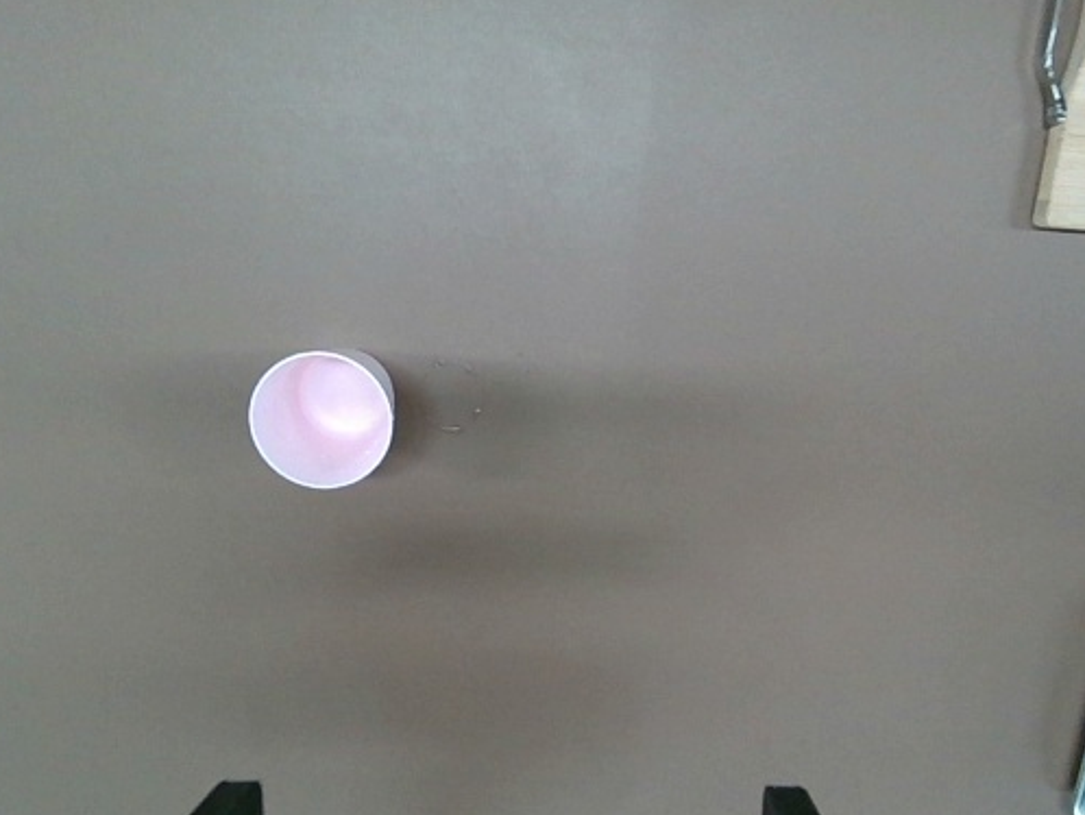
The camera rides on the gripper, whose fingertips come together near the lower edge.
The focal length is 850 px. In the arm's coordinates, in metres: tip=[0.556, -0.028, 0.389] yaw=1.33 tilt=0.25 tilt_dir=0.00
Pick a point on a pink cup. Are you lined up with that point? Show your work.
Pink cup: pixel (325, 404)
Spot straight below the gripper: (515, 380)
Offset right in the picture ≈ -0.119 m
Offset up in the picture ≈ -0.010 m
Picture right, in the arm's axes = (cos(yaw), sin(yaw)) = (cos(1.33), sin(1.33)) = (0.238, 0.971)
Picture up, in the arm's axes = (-sin(yaw), cos(yaw)) = (-0.971, 0.238)
Move = offset right × picture right + offset up × picture up = -0.119 × (0.238, 0.971) + (-0.010) × (-0.971, 0.238) = (-0.019, -0.118) m
Goal = tip + move = (0.556, -0.028) + (-0.019, -0.118) = (0.537, -0.146) m
Distance to move = √((-0.019)² + (-0.118)²) = 0.120 m
Lined up (within 0.02 m)? 0.120 ≥ 0.02, so no
